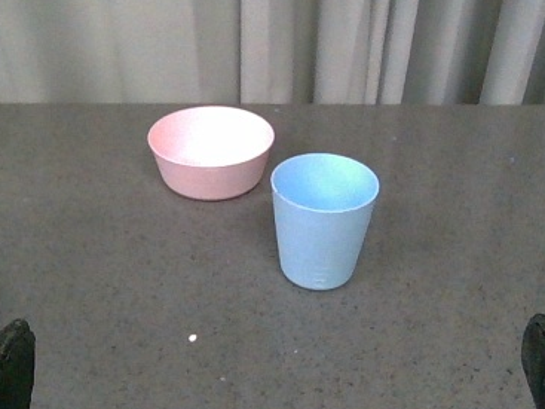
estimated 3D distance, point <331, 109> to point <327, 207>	0.283 m
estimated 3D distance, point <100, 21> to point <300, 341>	0.468 m
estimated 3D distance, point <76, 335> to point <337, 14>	0.455 m
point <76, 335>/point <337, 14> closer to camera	Point <76, 335>
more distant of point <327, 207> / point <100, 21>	Point <100, 21>
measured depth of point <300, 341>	0.406 m
